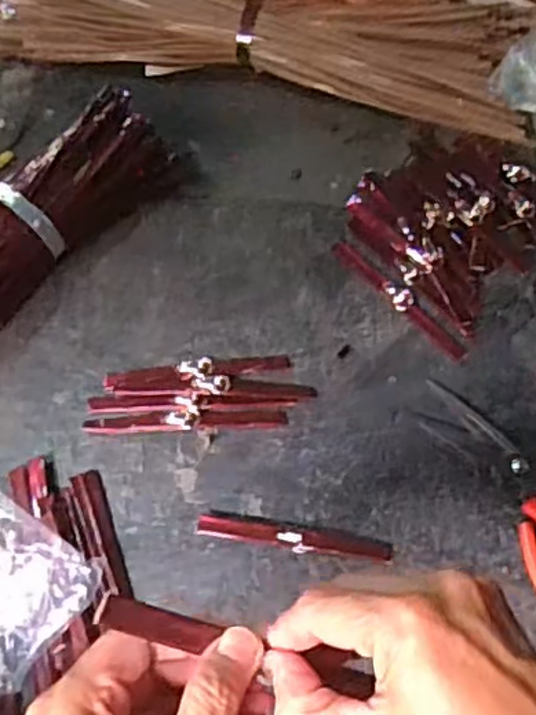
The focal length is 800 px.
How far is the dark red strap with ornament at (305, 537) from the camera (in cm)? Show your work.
Edges: (196, 523), (393, 552)
Actual span ≈ 14.2 cm
Span in pixels = √((393 - 196)² + (552 - 523)²) = 199 px
Distance = focal length · actual span / span in pixels = 800 · 14.2 / 199 = 57.1 cm
